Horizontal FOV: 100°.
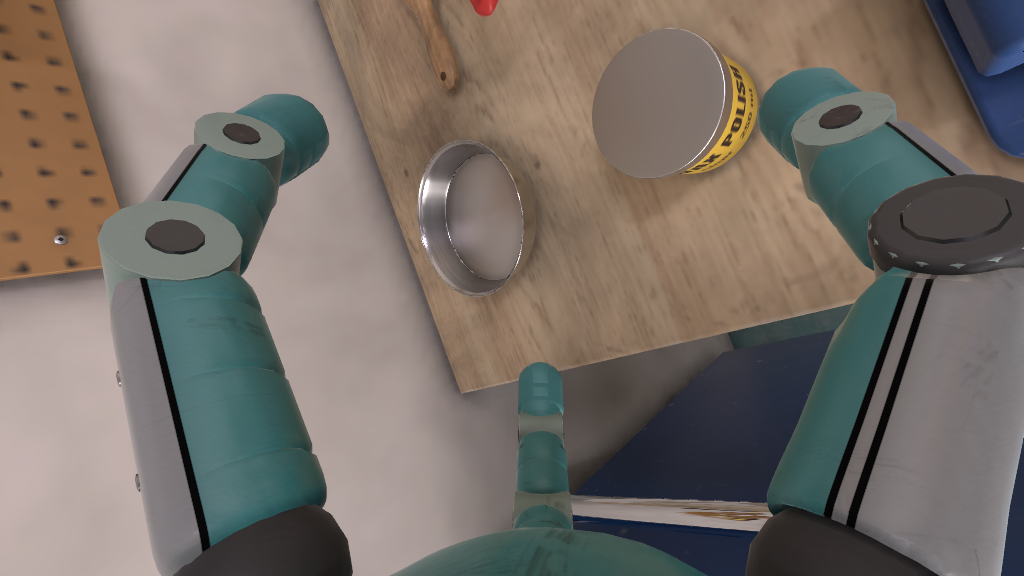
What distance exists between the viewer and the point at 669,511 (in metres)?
0.365

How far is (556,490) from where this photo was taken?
5.44 inches

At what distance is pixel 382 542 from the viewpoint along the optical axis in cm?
44.4

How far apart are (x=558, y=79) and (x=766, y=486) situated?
0.452m

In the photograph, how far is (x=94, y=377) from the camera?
342 millimetres

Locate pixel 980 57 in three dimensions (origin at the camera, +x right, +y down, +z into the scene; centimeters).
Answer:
(20.1, -9.9, 18.6)

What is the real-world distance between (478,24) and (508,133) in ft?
0.350

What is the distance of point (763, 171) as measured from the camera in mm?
281

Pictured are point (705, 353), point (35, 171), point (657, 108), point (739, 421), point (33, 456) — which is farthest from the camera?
point (705, 353)

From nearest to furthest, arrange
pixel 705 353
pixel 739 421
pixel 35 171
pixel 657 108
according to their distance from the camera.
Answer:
pixel 657 108 → pixel 35 171 → pixel 739 421 → pixel 705 353

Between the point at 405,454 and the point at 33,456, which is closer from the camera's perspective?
the point at 33,456

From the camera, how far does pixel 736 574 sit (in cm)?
35.0

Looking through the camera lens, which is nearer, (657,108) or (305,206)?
(657,108)

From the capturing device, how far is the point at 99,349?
13.73 inches

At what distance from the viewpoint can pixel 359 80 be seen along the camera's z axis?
1.849 feet

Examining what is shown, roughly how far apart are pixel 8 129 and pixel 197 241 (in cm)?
44.7

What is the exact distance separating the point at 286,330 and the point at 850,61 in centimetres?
49.5

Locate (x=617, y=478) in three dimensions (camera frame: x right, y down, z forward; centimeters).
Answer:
(14.5, 26.3, 60.0)

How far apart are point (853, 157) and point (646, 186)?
0.884 ft

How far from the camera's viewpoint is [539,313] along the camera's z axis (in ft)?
1.429

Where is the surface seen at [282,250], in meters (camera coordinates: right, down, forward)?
(-0.246, -0.040, 0.467)

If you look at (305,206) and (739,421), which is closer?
(305,206)

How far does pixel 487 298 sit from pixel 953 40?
0.386 metres
